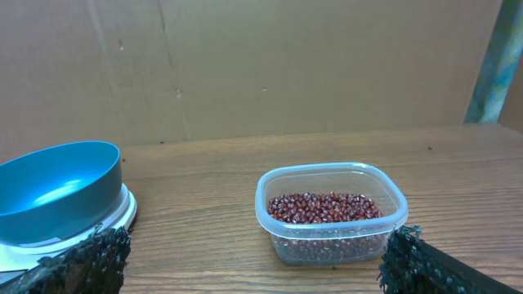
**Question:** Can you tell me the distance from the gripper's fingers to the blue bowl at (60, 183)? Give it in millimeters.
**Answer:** 422 mm

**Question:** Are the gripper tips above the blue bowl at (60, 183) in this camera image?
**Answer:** no

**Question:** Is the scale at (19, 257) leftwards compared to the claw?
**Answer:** yes

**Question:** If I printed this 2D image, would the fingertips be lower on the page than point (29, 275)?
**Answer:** no

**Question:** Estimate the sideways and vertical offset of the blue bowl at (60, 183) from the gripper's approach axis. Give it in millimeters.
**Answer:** 299 mm to the left, 144 mm down

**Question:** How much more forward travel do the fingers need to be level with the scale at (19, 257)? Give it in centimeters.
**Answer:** 15.0 cm

